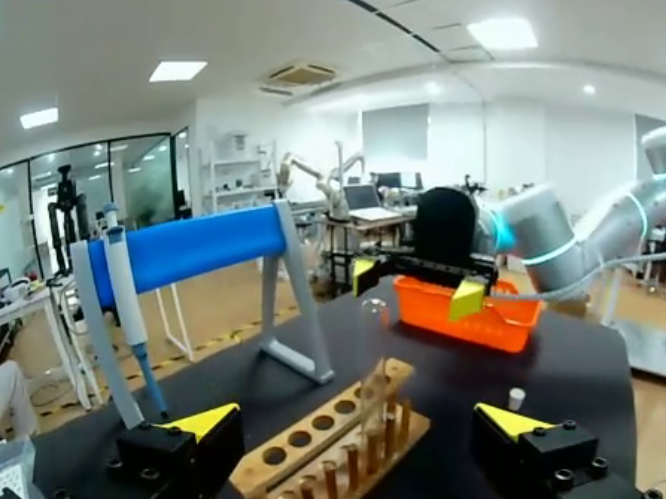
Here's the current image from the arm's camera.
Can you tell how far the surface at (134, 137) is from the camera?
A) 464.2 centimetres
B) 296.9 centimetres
A) 464.2 centimetres
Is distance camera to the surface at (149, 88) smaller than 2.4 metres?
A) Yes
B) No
B) No
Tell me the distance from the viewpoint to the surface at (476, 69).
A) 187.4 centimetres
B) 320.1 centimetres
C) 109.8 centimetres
B) 320.1 centimetres
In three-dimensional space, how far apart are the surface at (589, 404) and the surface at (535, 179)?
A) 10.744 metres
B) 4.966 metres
B) 4.966 metres
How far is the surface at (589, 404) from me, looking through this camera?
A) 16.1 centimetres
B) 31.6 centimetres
B) 31.6 centimetres
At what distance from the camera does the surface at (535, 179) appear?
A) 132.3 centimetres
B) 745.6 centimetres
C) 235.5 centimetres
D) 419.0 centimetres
D) 419.0 centimetres
